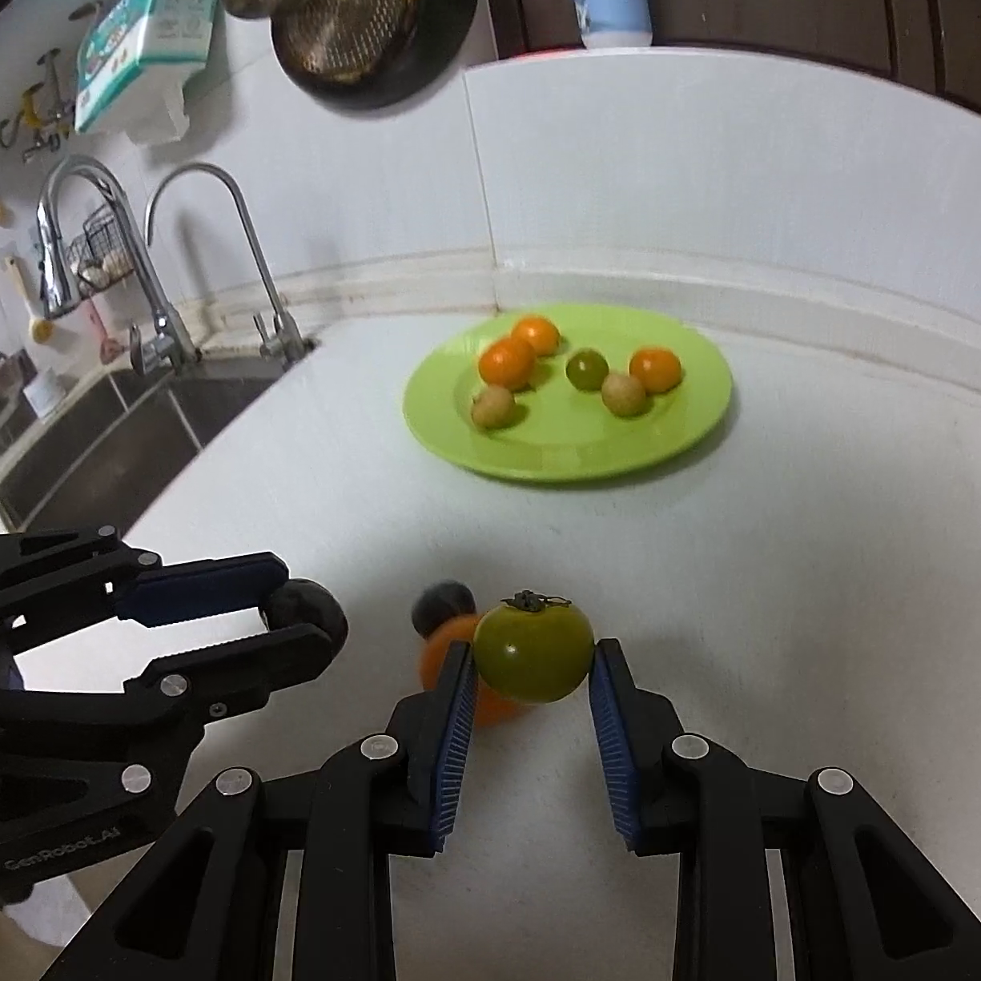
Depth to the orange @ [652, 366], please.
29.3 centimeters

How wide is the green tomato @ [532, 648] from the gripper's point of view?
2.8 centimeters

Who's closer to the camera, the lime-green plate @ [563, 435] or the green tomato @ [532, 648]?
the green tomato

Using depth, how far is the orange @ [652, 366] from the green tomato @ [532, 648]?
23.7 centimeters

